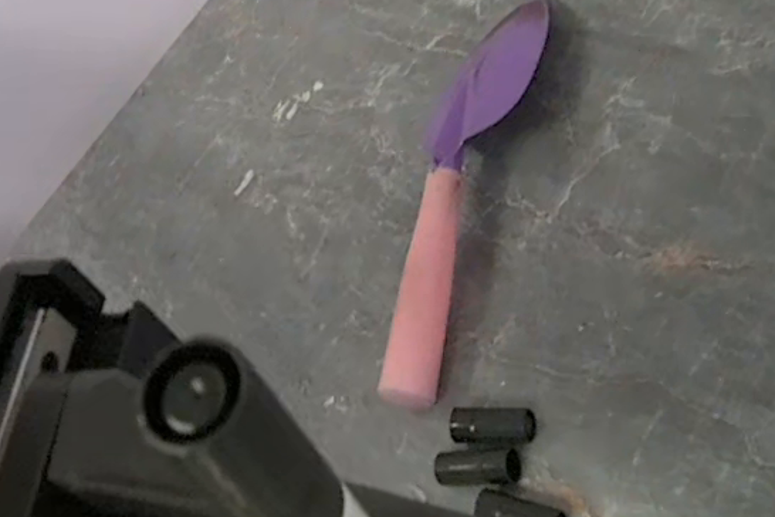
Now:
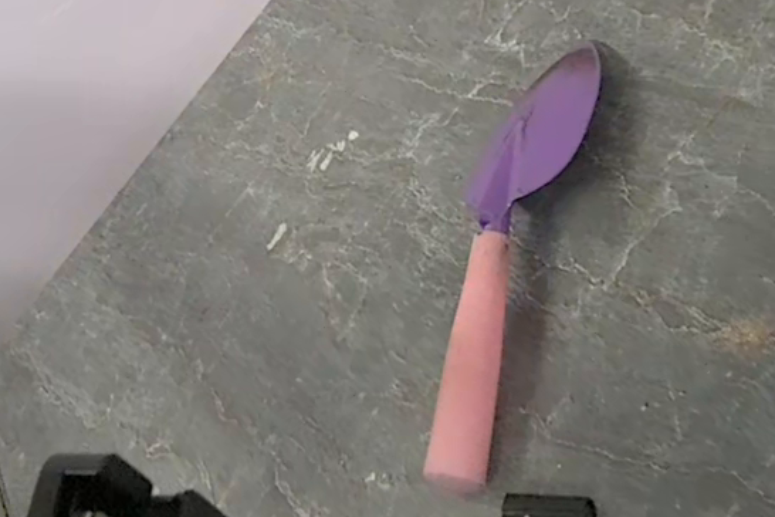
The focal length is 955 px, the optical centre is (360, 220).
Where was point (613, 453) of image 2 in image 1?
[553, 369]
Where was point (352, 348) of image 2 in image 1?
[314, 284]
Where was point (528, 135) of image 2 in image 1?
[480, 80]
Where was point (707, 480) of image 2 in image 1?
[636, 390]
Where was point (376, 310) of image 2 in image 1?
[337, 248]
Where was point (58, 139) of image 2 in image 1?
[33, 93]
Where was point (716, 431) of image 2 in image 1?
[645, 345]
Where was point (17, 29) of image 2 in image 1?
out of view
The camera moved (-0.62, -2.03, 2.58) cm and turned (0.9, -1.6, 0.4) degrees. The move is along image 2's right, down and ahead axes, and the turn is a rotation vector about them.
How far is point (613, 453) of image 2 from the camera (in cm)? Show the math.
Match in image 1: (553, 369)
Lens distortion: small, but non-square pixels can throw off triangulation
Estimated depth ~ 36.4 cm
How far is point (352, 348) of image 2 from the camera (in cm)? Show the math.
Match in image 1: (314, 284)
Lens distortion: small, but non-square pixels can throw off triangulation
Estimated depth ~ 46.9 cm
